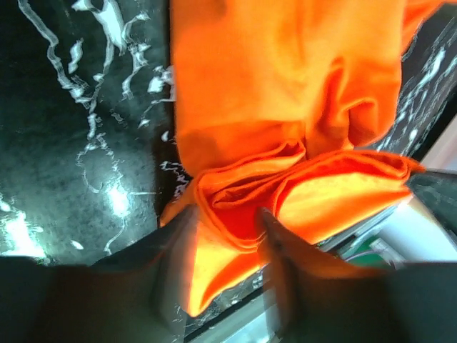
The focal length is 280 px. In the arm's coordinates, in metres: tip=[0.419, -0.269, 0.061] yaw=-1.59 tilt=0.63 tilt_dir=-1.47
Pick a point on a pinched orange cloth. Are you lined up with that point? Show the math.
Pinched orange cloth: pixel (288, 83)
Going straight down, the gripper lands at: (206, 188)
Gap right in the picture ≈ 0.047 m
Gap up in the picture ≈ 0.053 m
Picture right, in the arm's axes = (cos(yaw), sin(yaw)) = (cos(-1.59), sin(-1.59)) = (-0.019, -1.000)
Picture up, in the arm's axes = (-sin(yaw), cos(yaw)) = (1.000, -0.019)
Move = gap right × picture right + gap up × picture up = 0.047 × (-0.019, -1.000) + 0.053 × (1.000, -0.019) = (0.052, -0.048) m
Target = tip + move = (0.419, -0.269) + (0.052, -0.048) = (0.471, -0.317) m
Distance to move = √(0.052² + (-0.048)²) = 0.071 m
Lined up (within 0.02 m)? 0.071 ≥ 0.02, so no
